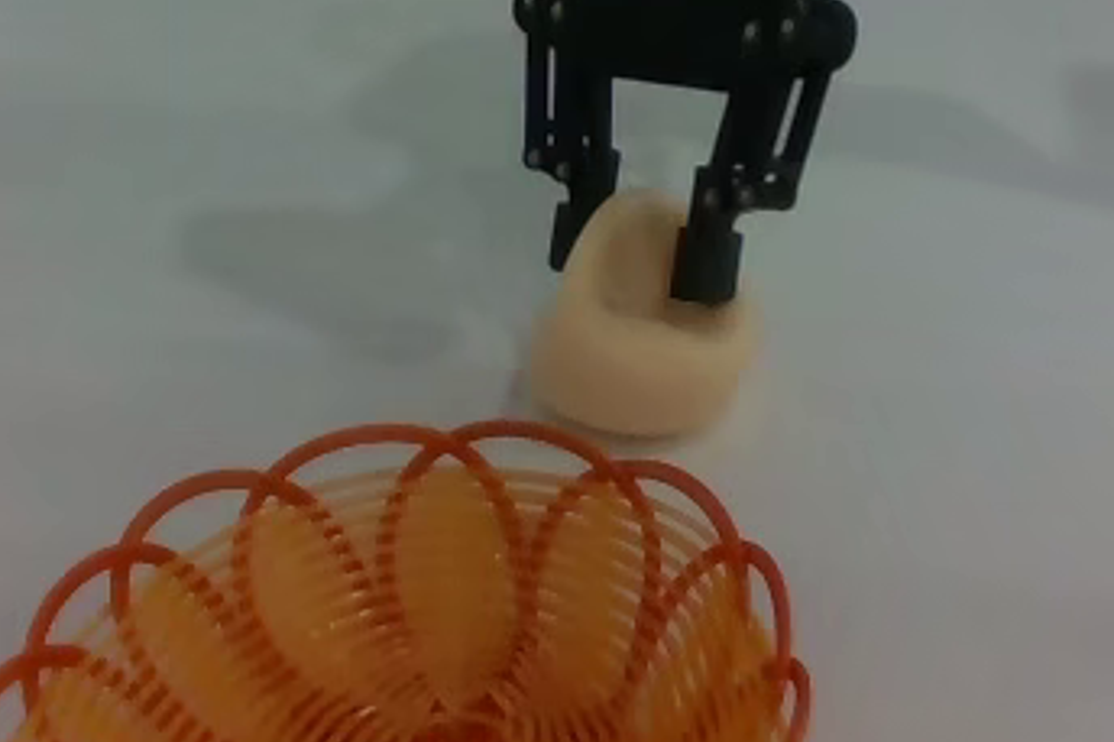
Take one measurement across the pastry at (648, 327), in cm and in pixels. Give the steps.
Real size: about 5.0 cm
Endpoints: (561, 279), (740, 377)
Size in pixels = sqrt((740 - 561)^2 + (377 - 279)^2) = 204 px
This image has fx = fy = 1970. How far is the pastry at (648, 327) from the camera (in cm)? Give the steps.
Depth = focal length * real size / size in pixels = 1970 * 5.0 / 204 = 48.3 cm
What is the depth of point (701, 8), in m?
0.46
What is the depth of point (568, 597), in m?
0.40
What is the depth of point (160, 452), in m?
0.48
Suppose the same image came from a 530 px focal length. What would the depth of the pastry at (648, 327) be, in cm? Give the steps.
Depth = focal length * real size / size in pixels = 530 * 5.0 / 204 = 13.0 cm
